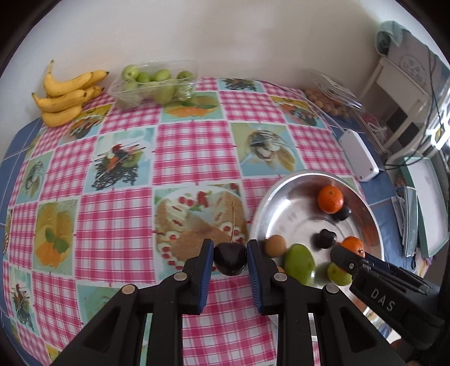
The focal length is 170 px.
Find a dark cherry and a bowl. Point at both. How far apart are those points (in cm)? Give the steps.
Dark cherry: pixel (230, 258), depth ≈ 11.8 cm
Bowl: pixel (287, 197), depth ≈ 22.7 cm
Difference in the image plane ≈ 9.0 cm
Depth difference = 22.7 - 11.8 = 10.9 cm
Straight-line distance = √(difference in the image plane² + depth difference²) = √(9.0² + 10.9²) = 14.1 cm
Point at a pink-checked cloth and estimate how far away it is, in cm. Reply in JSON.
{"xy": [191, 149], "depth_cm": 25.2}
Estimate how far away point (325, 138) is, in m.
0.322
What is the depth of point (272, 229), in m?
0.211
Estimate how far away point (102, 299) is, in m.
0.140
